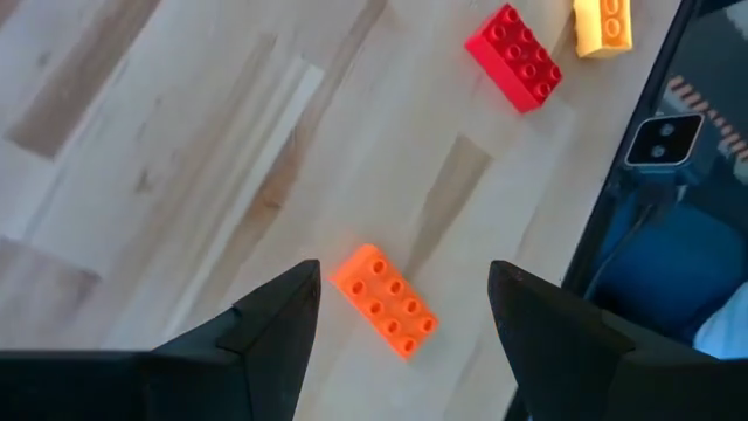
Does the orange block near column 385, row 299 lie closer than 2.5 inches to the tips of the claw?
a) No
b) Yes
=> a) No
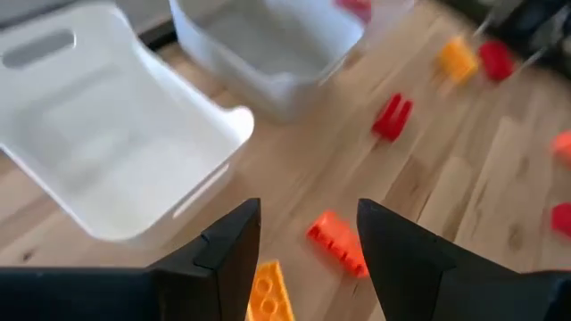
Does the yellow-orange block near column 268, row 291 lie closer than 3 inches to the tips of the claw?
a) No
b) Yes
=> a) No
